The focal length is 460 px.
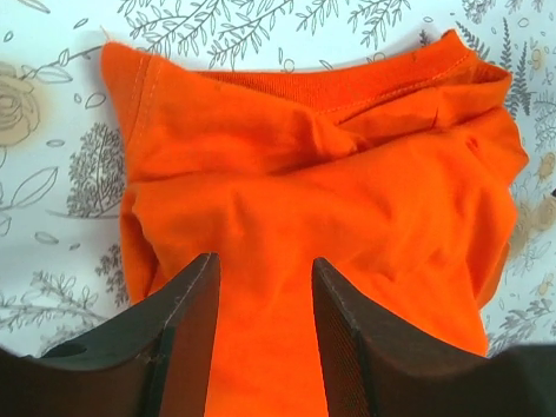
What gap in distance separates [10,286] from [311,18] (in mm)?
174

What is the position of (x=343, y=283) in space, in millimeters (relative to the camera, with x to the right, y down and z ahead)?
(16, 19, 117)

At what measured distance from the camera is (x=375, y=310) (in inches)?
3.87

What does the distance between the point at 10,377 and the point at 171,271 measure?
14.2 cm

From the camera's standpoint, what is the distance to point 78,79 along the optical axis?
17.1cm

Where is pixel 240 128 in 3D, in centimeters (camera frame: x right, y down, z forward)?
(-1.5, -3.1, 18.2)

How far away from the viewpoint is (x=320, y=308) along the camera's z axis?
4.73 inches

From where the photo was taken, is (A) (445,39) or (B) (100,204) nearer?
(B) (100,204)

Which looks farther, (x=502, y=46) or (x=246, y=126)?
(x=502, y=46)

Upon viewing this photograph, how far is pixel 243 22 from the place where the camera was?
0.657ft

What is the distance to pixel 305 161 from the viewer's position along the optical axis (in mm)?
205

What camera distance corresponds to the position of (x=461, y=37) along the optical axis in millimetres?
271

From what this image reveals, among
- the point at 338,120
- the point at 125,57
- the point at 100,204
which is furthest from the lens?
the point at 338,120

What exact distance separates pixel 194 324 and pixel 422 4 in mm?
222

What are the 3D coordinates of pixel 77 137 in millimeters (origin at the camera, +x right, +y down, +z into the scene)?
(-77, -27, 175)

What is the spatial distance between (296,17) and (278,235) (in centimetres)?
10.3

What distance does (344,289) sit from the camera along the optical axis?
4.39 inches

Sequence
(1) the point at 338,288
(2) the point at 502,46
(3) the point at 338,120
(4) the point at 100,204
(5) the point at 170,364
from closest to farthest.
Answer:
(5) the point at 170,364
(1) the point at 338,288
(4) the point at 100,204
(3) the point at 338,120
(2) the point at 502,46

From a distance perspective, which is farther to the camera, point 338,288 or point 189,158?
point 189,158

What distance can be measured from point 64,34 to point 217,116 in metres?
0.06

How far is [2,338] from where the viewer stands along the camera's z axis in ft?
0.58

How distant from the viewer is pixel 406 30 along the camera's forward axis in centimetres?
24.9

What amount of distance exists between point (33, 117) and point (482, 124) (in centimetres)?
21.9
